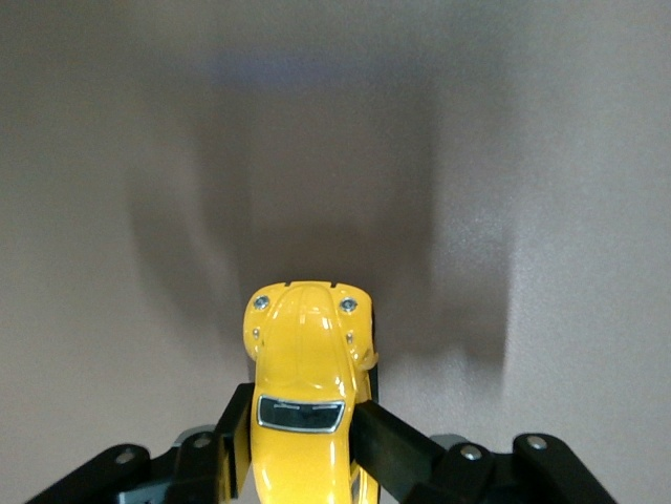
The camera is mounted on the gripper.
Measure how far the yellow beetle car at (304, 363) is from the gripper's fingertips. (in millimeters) 41 mm.
